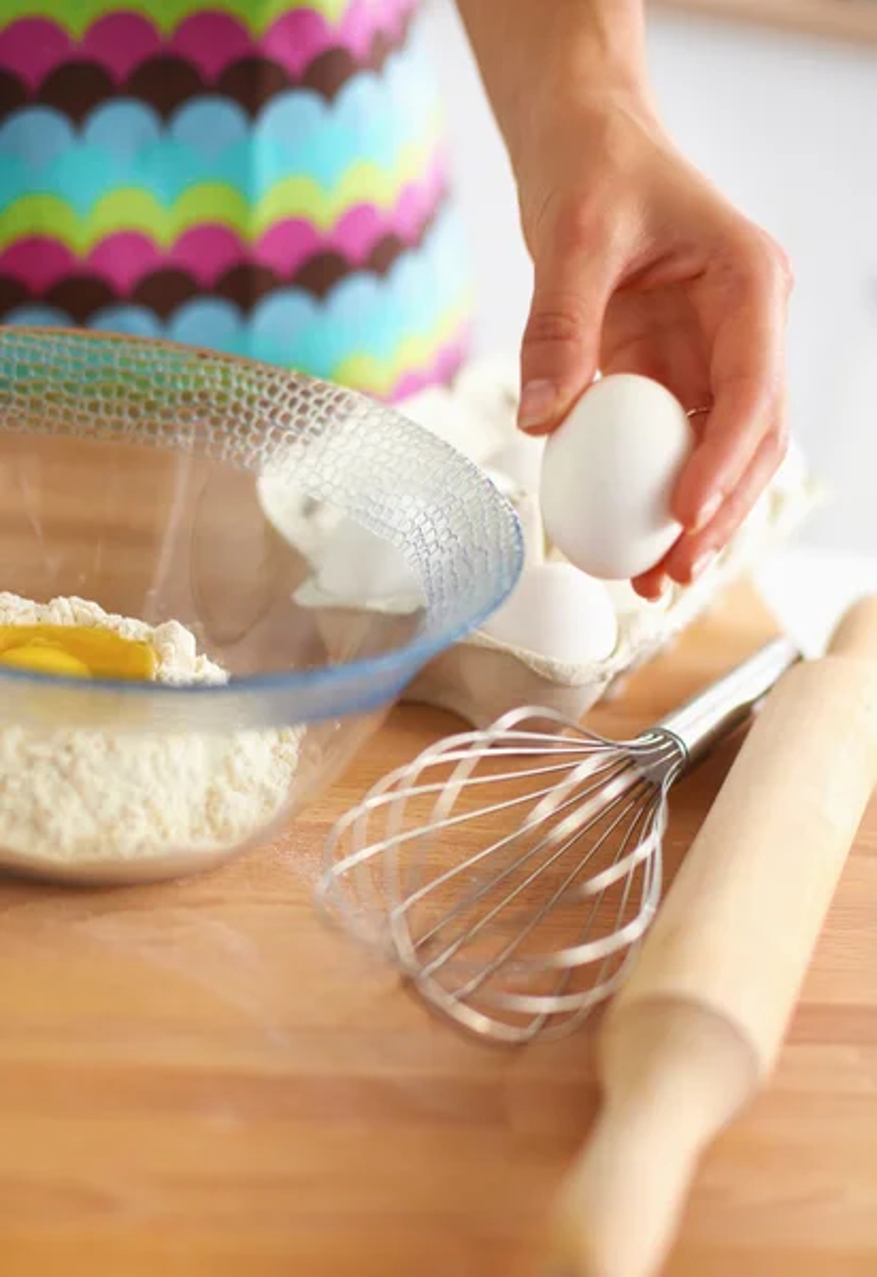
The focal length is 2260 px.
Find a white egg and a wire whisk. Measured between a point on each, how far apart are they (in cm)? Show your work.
White egg: at (616, 477), depth ≈ 63.7 cm
Wire whisk: at (526, 856), depth ≈ 62.8 cm
Offset across the image ≈ 10.9 cm
Depth offset = 63.7 - 62.8 = 0.9 cm
Distance = sqrt(offset across the image^2 + depth offset^2) = sqrt(10.9^2 + 0.9^2) = 10.9 cm
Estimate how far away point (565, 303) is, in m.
0.662
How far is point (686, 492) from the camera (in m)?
0.641
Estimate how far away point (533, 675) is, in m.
0.694
